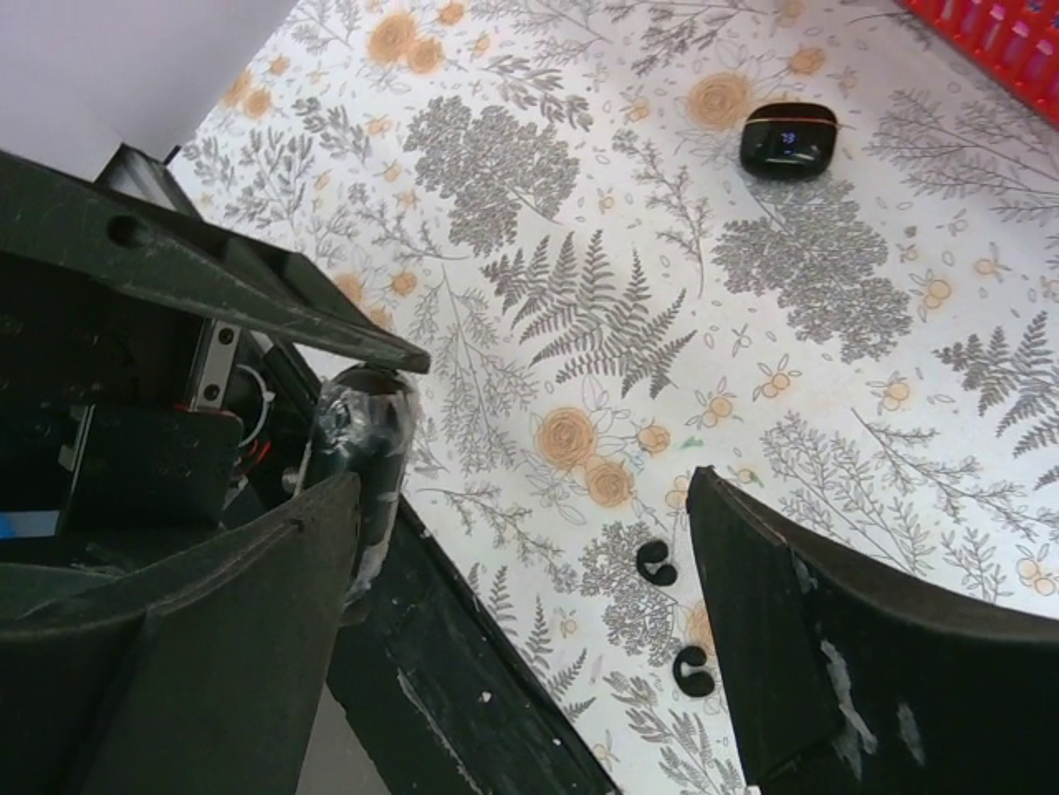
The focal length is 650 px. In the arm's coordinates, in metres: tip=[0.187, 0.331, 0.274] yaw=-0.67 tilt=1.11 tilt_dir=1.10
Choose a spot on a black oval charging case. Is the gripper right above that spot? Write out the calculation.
Black oval charging case: pixel (788, 136)
Where the gripper would land: (695, 518)
Offset right in the picture ≈ 0.068 m
Offset up in the picture ≈ 0.216 m
Picture right, in the arm's axes = (cos(yaw), sin(yaw)) = (cos(-0.67), sin(-0.67)) = (0.784, -0.621)
Picture up, in the arm's axes = (-sin(yaw), cos(yaw)) = (0.621, 0.784)
Move = offset right × picture right + offset up × picture up = 0.068 × (0.784, -0.621) + 0.216 × (0.621, 0.784) = (0.187, 0.127) m
Goal = tip + move = (0.187, 0.331) + (0.187, 0.127) = (0.374, 0.458) m
Length of the move = √(0.187² + 0.127²) = 0.226 m
Lined up (within 0.02 m)? 0.226 ≥ 0.02, so no
